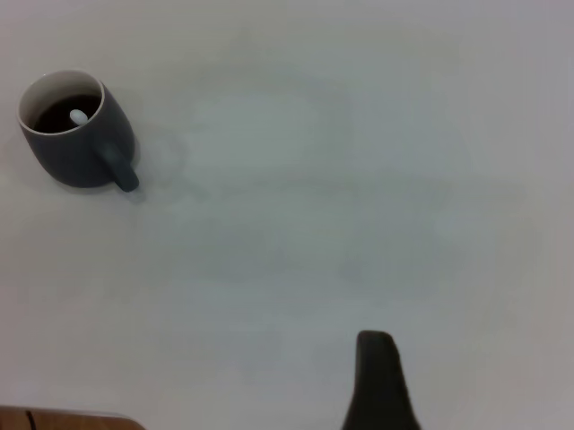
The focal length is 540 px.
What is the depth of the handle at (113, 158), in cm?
51.2
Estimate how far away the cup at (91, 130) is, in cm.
51.2
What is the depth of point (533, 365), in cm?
46.0
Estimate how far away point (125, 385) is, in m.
0.456
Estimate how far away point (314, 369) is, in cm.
46.0
